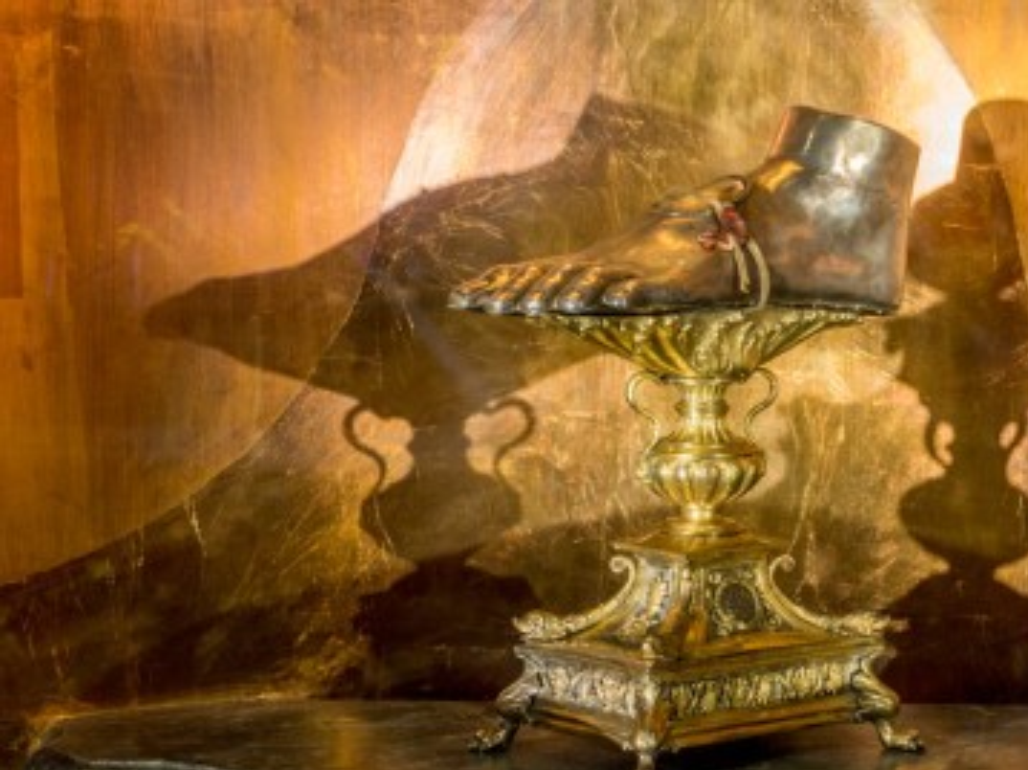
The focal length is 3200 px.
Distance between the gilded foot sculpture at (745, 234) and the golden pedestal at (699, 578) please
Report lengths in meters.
0.2
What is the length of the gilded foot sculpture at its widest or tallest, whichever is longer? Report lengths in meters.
0.3
